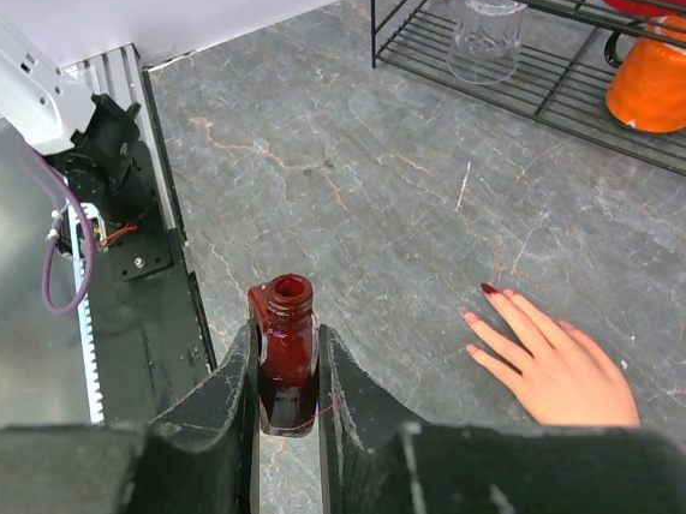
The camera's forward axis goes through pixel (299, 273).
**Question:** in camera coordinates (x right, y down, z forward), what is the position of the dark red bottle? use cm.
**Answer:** (-0.5, 0.7, 11.9)

